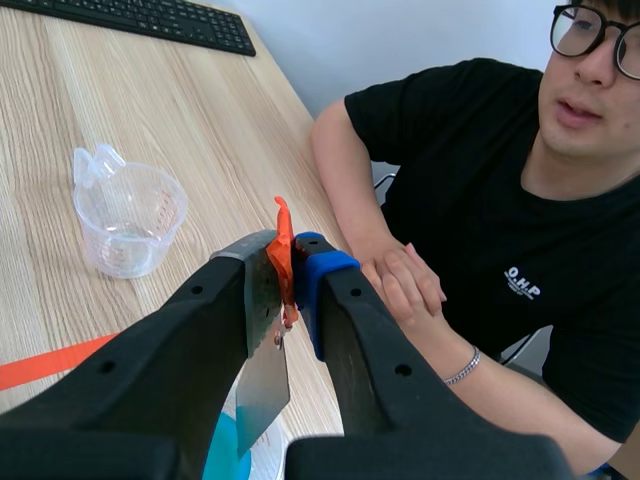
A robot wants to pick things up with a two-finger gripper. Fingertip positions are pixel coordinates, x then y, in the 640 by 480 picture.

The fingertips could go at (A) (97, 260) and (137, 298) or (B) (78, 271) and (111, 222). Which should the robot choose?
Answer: B

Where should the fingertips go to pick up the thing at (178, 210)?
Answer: [[140, 233], [178, 268]]

